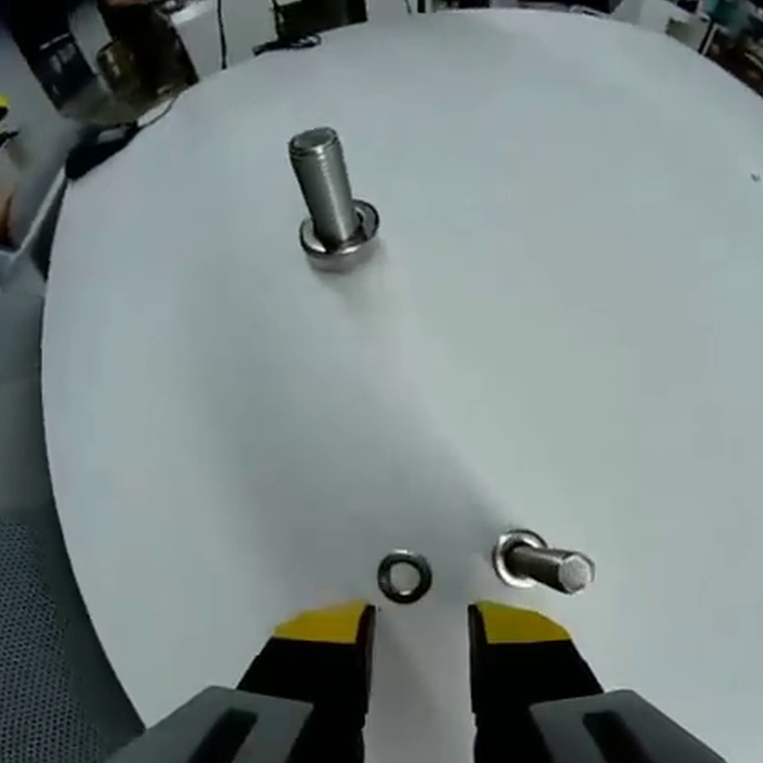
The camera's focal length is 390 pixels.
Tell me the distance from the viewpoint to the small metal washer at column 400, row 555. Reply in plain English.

Depth: 132 millimetres.

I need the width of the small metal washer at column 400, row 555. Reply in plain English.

About 19 millimetres across.

